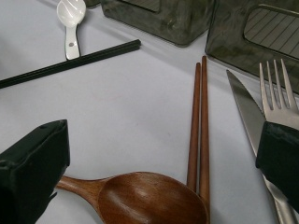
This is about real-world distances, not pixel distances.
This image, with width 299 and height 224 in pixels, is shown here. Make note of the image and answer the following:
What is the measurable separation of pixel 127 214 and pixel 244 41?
16.5cm

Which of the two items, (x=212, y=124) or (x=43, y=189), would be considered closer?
(x=43, y=189)

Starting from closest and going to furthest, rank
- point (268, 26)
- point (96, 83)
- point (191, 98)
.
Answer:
1. point (191, 98)
2. point (96, 83)
3. point (268, 26)

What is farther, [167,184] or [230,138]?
[230,138]

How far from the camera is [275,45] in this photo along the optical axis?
22.2cm

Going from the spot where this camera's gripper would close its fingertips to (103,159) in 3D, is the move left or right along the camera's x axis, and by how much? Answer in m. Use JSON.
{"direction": "left", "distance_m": 0.040}

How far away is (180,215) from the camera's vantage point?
11.6cm

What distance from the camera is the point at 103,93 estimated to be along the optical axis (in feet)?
0.645

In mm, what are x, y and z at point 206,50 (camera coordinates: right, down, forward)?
(59, -64, 215)

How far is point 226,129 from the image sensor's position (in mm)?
162

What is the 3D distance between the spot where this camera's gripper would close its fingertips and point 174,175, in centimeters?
4.9

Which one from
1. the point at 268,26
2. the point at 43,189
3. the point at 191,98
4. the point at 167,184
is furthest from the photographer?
the point at 268,26

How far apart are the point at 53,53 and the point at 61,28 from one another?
0.204 ft

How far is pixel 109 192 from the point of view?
126 millimetres

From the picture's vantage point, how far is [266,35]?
0.767ft

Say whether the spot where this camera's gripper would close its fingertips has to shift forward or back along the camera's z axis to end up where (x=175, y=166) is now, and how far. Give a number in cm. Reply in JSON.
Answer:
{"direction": "forward", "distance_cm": 3.3}

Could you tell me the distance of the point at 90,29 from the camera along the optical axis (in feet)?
0.906

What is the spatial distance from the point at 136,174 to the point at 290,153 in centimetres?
8.6

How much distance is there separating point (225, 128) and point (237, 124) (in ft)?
0.036

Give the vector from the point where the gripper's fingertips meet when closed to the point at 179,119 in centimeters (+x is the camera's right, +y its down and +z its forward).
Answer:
(2.1, 0.0, 5.8)

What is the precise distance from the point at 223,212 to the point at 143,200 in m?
0.050

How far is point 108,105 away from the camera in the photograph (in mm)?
186

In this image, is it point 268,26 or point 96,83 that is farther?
point 268,26

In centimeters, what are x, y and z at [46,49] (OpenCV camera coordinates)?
(-13.3, -8.1, 25.5)

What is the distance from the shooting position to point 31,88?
8.26 inches

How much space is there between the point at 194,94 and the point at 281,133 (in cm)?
11.3

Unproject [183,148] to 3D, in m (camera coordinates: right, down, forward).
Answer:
(0.026, 0.027, 0.155)
